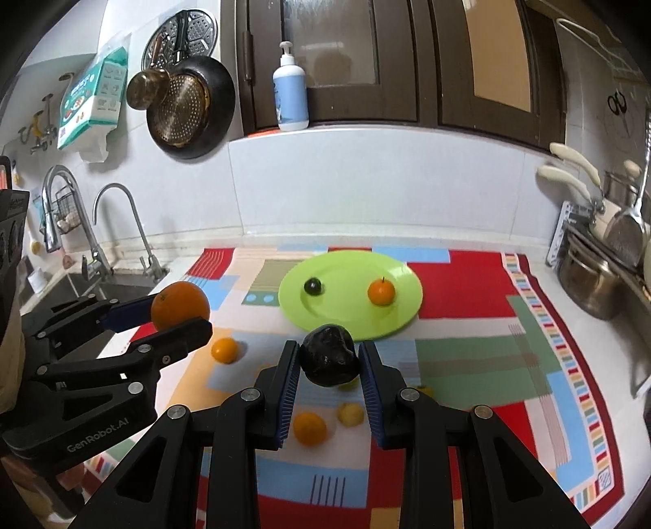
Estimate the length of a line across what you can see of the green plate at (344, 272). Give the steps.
Physical size ≈ 21.7 cm
Edge pixels: (283, 279), (419, 308)
Apparent size = √((419 − 283)² + (308 − 279)²) = 139 px
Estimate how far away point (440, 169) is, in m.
0.39
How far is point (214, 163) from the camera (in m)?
0.43
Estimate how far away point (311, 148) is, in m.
0.41
